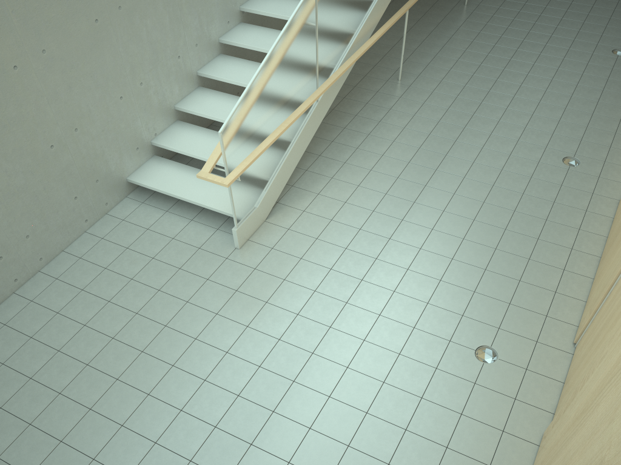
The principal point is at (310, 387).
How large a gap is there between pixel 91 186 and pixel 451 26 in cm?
610

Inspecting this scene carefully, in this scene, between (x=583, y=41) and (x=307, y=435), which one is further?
(x=583, y=41)

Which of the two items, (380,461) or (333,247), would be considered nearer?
(380,461)

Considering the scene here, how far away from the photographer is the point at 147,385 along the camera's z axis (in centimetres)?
416

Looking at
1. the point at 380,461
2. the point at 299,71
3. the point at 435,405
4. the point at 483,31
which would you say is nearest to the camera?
the point at 380,461

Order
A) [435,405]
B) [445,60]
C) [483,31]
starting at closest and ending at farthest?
[435,405] → [445,60] → [483,31]

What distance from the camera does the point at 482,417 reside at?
3.92m

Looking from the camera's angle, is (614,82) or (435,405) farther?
(614,82)

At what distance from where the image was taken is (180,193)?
5.31 metres

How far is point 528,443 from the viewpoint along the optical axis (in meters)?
3.79

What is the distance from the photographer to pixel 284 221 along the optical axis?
208 inches

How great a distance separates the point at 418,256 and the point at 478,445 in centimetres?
206

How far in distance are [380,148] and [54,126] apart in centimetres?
343

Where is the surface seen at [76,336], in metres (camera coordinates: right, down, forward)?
(-2.04, -0.44, 4.48)

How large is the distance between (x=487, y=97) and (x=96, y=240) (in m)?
5.14

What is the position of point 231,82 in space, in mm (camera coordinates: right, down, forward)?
(-867, -3360, 5689)

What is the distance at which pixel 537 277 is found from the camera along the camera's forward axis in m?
4.75

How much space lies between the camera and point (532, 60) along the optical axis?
709 cm

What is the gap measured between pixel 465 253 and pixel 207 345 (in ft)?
8.53

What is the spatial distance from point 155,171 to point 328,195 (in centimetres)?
188

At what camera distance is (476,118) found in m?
6.30

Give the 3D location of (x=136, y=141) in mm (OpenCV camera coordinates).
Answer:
(-1833, -2574, 5416)

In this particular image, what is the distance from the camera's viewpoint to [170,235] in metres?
5.20
